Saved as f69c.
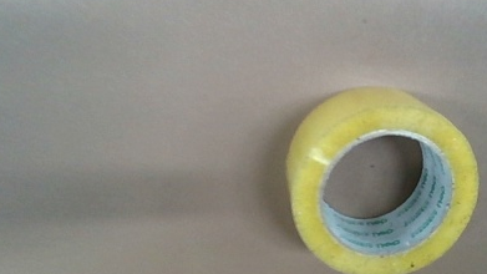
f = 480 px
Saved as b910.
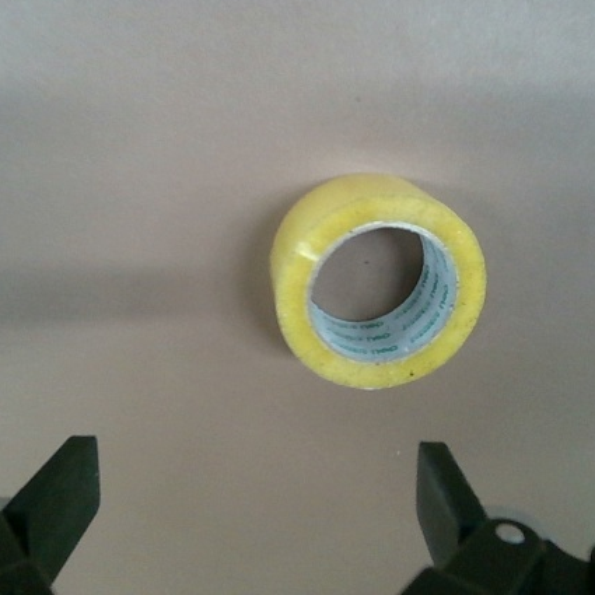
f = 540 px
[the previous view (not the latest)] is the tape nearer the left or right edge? Right.
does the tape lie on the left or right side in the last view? Right.
